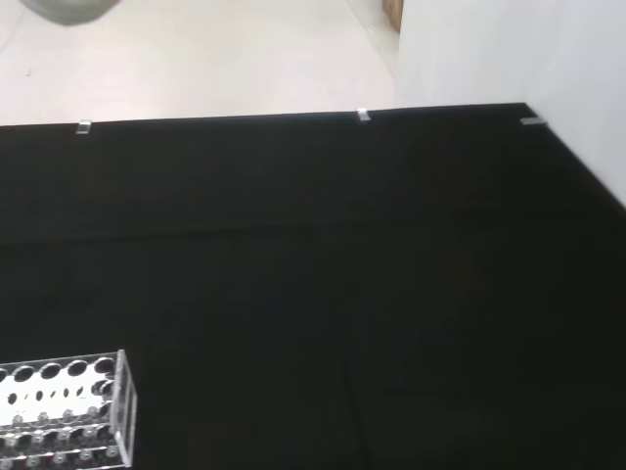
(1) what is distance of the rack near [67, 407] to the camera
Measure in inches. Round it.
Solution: 21 in
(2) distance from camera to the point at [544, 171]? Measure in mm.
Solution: 993 mm
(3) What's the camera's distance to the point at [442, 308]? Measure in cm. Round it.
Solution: 73 cm
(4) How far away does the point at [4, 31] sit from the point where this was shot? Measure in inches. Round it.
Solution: 126 in
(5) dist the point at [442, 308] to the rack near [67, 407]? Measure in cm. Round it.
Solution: 43 cm
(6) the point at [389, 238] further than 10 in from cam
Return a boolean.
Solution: True
